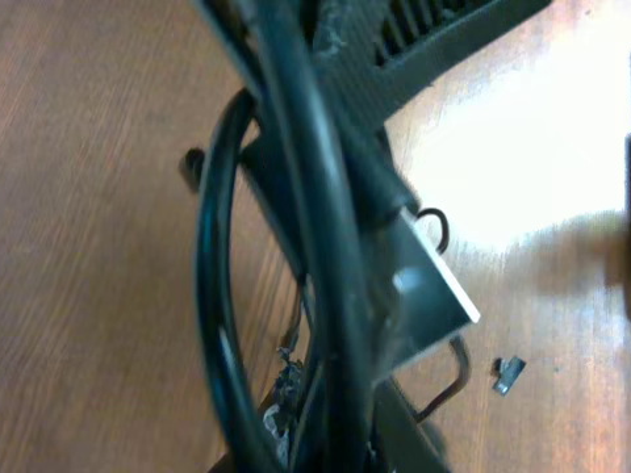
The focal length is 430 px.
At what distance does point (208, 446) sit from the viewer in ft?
1.064

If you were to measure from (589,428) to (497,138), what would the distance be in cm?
27.4

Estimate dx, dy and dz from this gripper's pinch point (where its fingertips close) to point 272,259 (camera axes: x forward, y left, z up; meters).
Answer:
(0.270, 0.041, 0.014)

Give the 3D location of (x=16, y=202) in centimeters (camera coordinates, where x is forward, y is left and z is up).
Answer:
(36.3, 24.4, 2.8)

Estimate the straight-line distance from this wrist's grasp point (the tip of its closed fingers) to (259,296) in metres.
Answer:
0.266

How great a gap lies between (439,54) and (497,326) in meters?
0.326

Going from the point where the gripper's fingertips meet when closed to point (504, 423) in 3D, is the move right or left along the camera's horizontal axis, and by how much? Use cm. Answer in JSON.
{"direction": "right", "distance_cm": 15.1}

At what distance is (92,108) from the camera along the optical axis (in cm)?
39.0

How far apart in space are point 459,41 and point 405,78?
19mm

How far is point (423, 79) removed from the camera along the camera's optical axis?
89mm

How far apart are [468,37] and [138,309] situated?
0.325m

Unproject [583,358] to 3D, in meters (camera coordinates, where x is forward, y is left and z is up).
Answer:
(0.361, -0.237, -0.108)

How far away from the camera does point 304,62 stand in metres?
0.062

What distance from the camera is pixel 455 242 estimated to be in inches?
14.98

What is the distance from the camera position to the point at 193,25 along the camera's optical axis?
419 mm

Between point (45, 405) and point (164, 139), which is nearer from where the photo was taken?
point (45, 405)

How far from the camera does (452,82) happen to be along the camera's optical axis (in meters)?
0.425

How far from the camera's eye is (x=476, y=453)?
335 mm

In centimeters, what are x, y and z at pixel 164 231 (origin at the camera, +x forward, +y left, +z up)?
(36.5, 12.5, 0.4)

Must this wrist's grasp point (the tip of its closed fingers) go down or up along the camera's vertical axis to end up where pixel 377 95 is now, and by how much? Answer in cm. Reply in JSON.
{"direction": "up", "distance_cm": 6.1}

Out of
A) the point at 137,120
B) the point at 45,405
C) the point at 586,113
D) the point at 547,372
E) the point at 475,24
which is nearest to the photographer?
the point at 475,24

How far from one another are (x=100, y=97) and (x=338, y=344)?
0.408m

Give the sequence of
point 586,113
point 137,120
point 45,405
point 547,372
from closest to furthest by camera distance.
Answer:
point 45,405, point 547,372, point 137,120, point 586,113

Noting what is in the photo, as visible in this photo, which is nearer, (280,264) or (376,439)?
(376,439)

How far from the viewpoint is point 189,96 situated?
1.310ft

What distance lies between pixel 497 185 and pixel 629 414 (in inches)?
9.10

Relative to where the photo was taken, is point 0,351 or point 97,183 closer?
point 0,351
